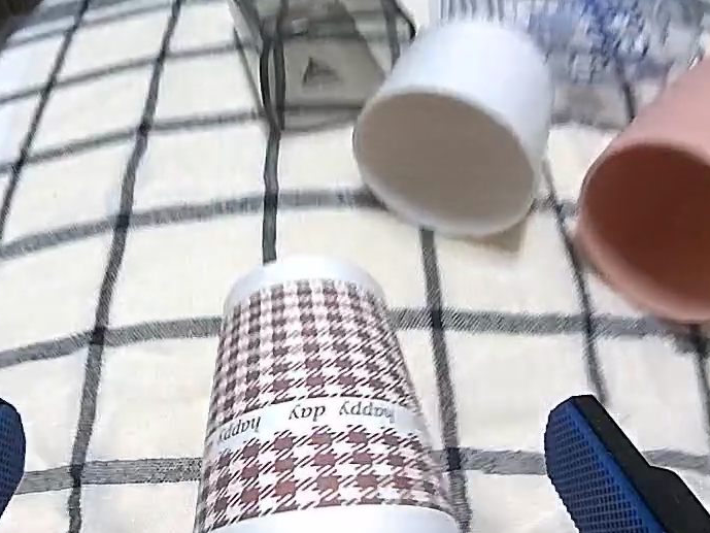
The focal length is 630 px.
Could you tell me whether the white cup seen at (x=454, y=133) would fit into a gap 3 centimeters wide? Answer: nope
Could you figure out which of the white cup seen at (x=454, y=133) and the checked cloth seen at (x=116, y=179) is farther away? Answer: checked cloth
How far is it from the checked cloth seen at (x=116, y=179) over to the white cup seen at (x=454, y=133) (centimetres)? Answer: 14.3
